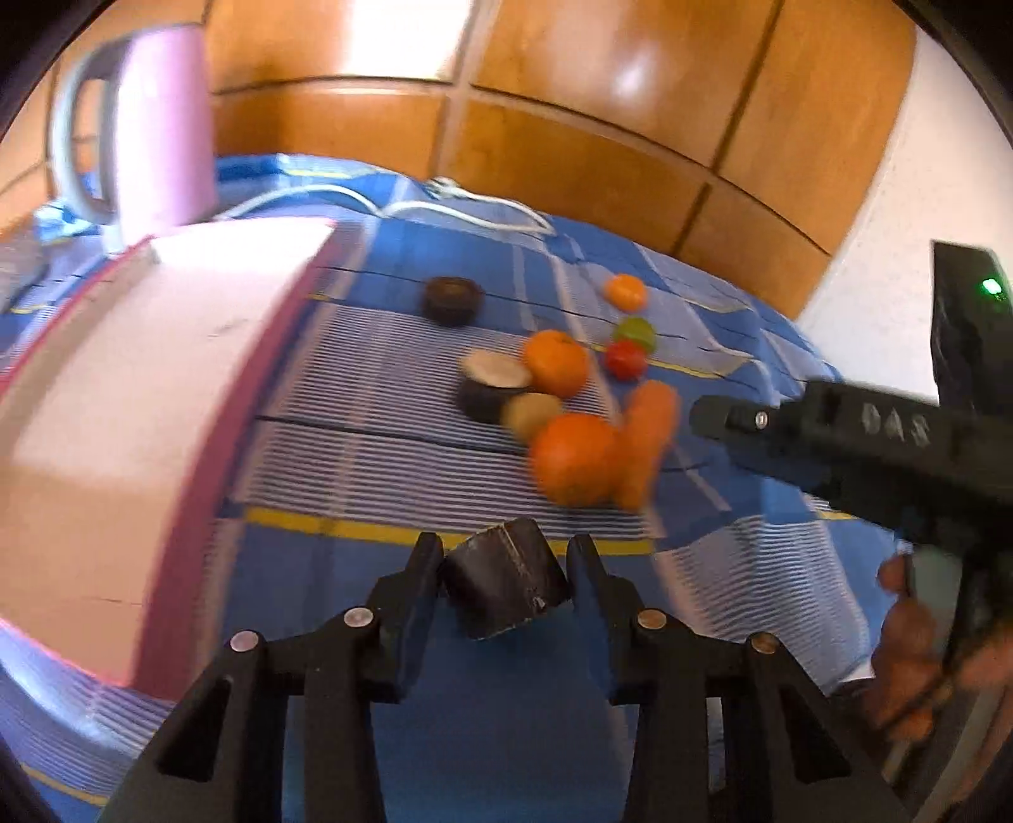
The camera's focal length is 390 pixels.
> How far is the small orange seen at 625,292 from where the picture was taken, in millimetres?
about 311 millimetres
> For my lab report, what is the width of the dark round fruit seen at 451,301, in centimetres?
about 3.7 centimetres
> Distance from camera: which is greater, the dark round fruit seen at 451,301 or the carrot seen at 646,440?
the dark round fruit
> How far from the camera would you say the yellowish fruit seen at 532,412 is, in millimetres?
about 167 millimetres
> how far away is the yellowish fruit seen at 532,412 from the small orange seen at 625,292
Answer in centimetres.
about 20.8 centimetres
